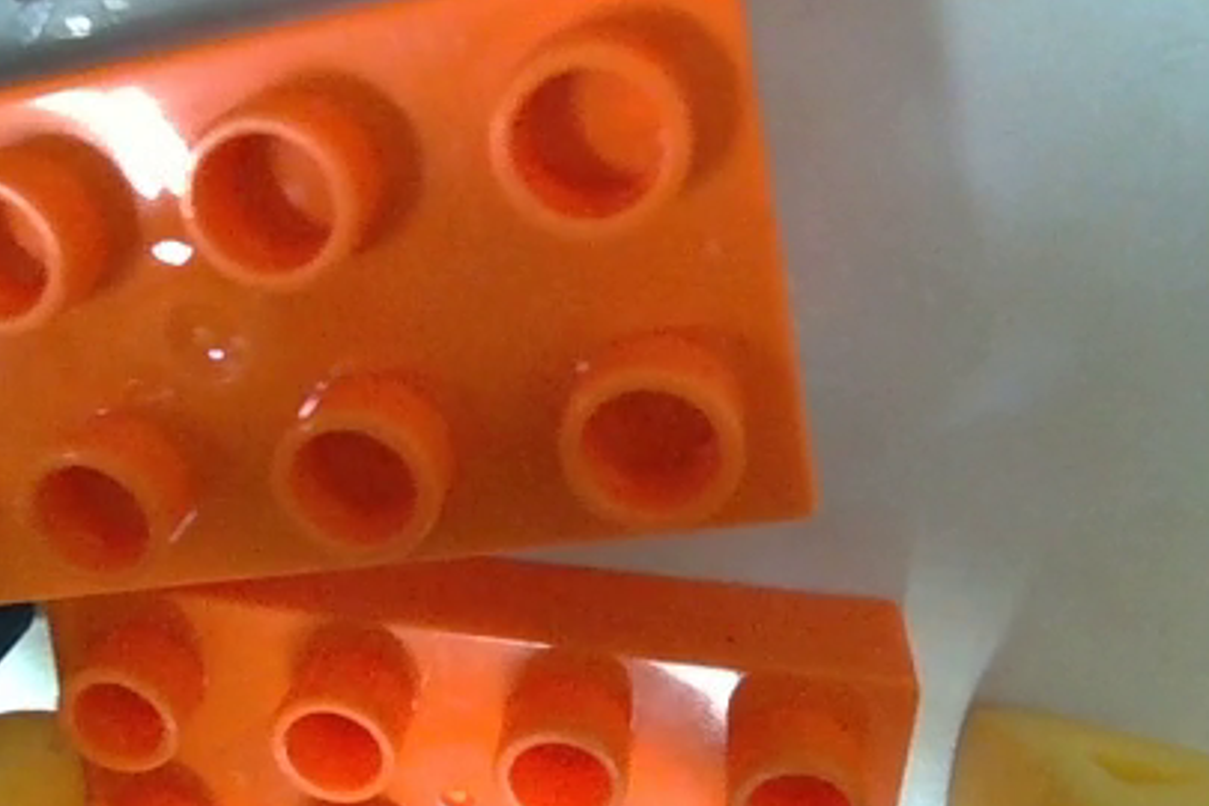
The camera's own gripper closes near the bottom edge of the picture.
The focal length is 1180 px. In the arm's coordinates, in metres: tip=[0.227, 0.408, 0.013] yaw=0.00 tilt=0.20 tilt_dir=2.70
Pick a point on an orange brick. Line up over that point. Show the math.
Orange brick: at (488, 795)
Spot straight below the gripper: (521, 770)
Offset right in the image ≈ -0.001 m
Offset up in the image ≈ 0.003 m
Image right, in the arm's axes = (cos(yaw), sin(yaw)) = (cos(0.00), sin(0.00)) = (1.000, 0.000)
Image up, in the arm's axes = (-sin(yaw), cos(yaw)) = (0.000, 1.000)
Move = offset right · image right + offset up · image up = -0.001 · (1.000, 0.000) + 0.003 · (0.000, 1.000) = (-0.001, 0.003) m
New position = tip + move = (0.227, 0.408) + (-0.001, 0.003) = (0.226, 0.411) m
Length of the move = √((-0.001)² + 0.003²) = 0.003 m
Lined up already (within 0.02 m)? 0.003 < 0.02, so yes
